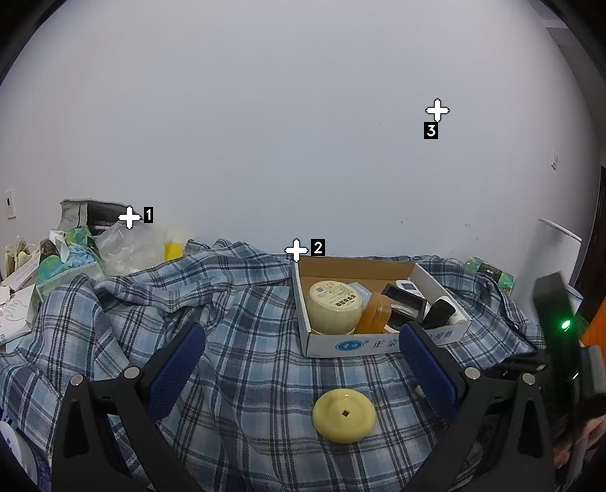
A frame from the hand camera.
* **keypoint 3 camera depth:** 15 in
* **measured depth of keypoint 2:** 19 in
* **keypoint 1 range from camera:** 13 in
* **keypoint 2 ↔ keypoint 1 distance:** 13 in
